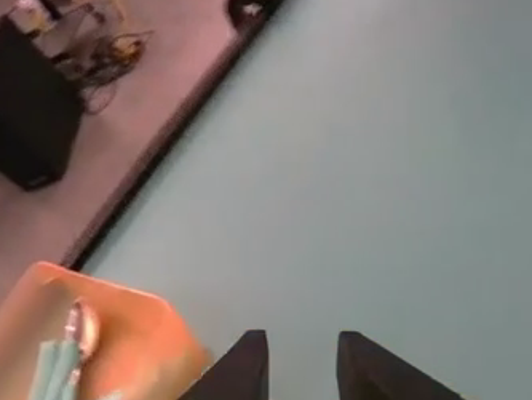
Q1. Compute the lateral displacement of the yellow tray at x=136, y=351 from the center of the fingertips.
a) right by 0.111 metres b) left by 0.111 metres
A1. b

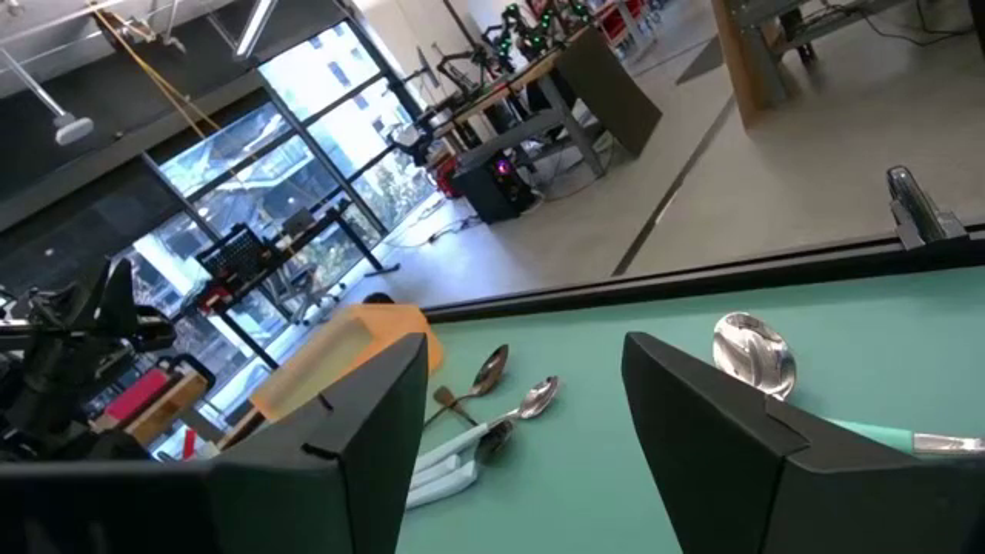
Q2. Compute the lateral displacement of the small metal-bowled spoon at x=487, y=379 from the center of the fingertips.
A2. Left by 0.013 metres

